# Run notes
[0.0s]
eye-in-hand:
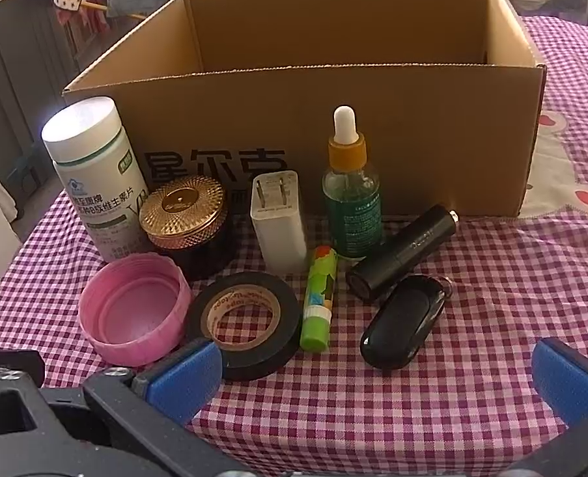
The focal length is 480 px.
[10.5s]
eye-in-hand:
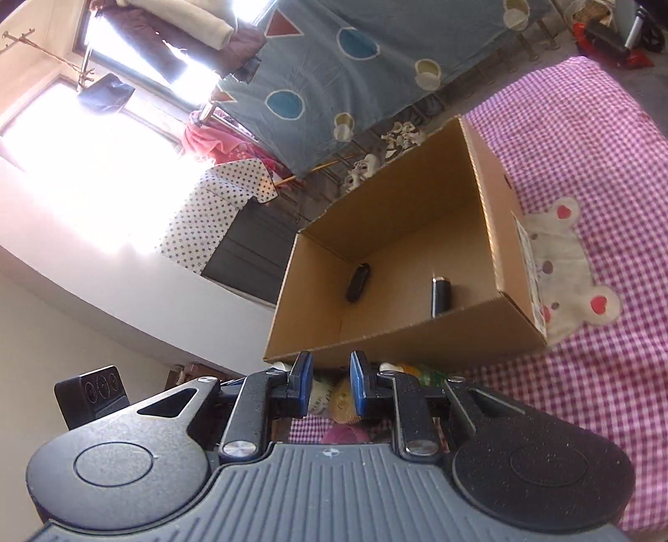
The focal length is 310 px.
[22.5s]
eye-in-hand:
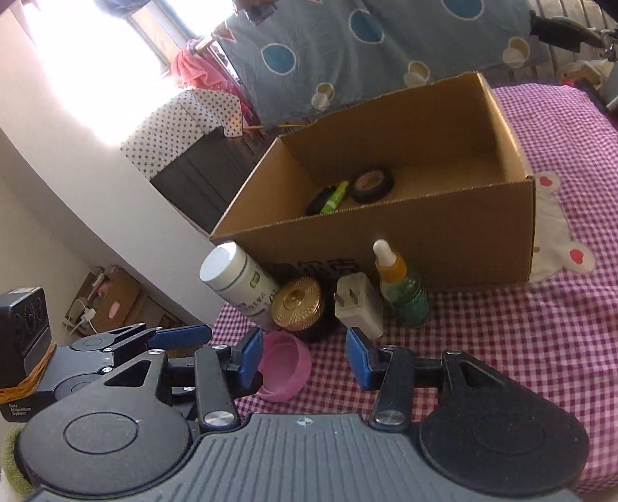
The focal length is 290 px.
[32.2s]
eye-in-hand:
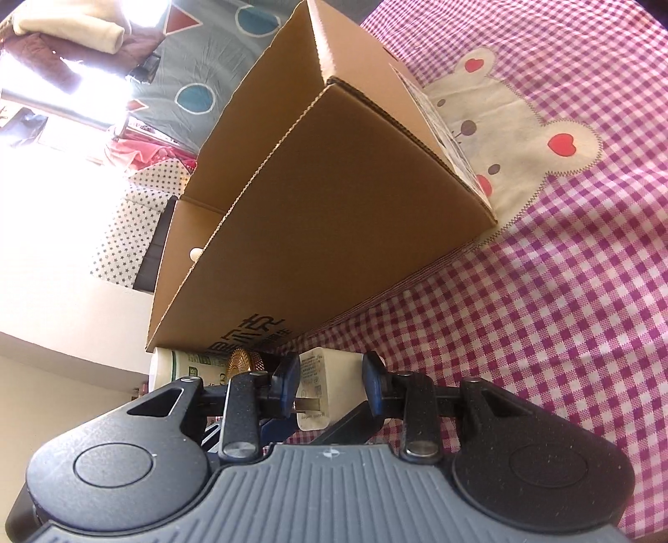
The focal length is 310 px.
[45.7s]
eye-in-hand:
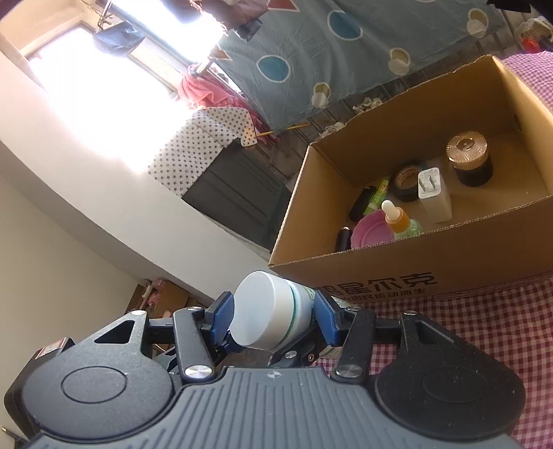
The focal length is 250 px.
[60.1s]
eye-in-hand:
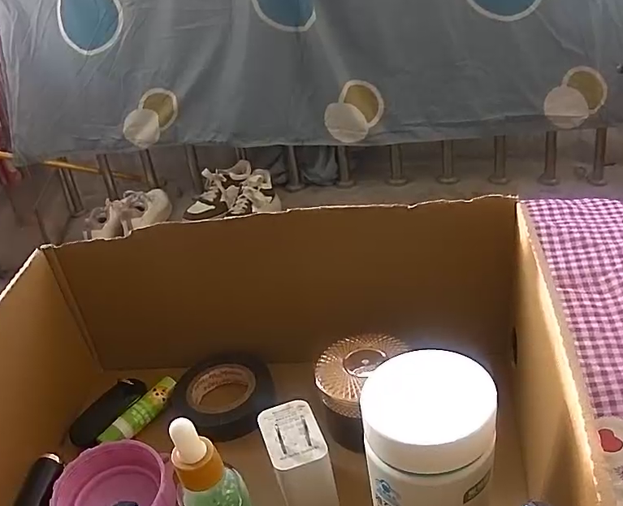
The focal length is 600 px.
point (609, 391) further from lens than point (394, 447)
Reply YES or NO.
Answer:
YES
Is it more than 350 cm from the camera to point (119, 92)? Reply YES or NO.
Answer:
NO
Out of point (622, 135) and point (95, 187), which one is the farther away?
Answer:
point (95, 187)
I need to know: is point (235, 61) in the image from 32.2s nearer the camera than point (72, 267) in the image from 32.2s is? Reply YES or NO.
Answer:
NO
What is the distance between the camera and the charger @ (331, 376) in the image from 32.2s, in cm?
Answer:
12.6 cm
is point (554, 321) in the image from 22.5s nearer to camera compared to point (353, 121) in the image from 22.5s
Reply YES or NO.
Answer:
YES
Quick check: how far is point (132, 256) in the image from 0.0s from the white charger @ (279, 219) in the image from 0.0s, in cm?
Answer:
10.1 cm
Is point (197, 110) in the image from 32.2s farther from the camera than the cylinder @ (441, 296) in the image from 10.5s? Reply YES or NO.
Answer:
YES
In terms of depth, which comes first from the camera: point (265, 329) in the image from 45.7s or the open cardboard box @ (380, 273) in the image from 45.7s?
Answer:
point (265, 329) in the image from 45.7s
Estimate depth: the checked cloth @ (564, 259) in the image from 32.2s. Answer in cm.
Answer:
10.9 cm
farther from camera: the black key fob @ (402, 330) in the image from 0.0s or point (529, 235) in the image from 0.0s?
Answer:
point (529, 235) in the image from 0.0s
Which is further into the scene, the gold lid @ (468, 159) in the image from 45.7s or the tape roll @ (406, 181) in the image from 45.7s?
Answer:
the tape roll
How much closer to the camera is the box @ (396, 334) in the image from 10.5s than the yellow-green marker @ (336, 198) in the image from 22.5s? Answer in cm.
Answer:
18.1 cm
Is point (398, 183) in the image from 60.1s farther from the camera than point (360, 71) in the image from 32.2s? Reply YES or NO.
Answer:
YES
